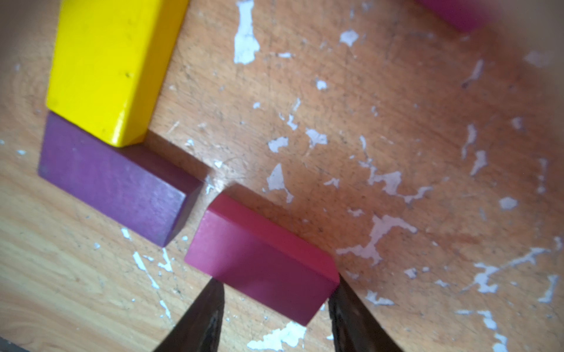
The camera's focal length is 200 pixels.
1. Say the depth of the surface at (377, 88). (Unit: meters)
In this image, the depth of the surface at (377, 88) is roughly 0.08 meters.
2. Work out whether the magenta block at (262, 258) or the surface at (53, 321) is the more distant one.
In this photo, of the magenta block at (262, 258) and the surface at (53, 321), the more distant one is the surface at (53, 321).
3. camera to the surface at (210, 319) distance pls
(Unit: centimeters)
From the viewpoint of this photo, the surface at (210, 319) is 8 centimeters away.
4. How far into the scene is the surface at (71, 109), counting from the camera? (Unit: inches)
Relative to the camera, the surface at (71, 109) sits at a depth of 3 inches.
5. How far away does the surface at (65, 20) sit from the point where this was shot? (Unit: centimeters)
Relative to the camera, the surface at (65, 20) sits at a depth of 7 centimeters.
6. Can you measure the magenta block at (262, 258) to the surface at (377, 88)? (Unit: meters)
The distance of the magenta block at (262, 258) from the surface at (377, 88) is about 0.08 meters.
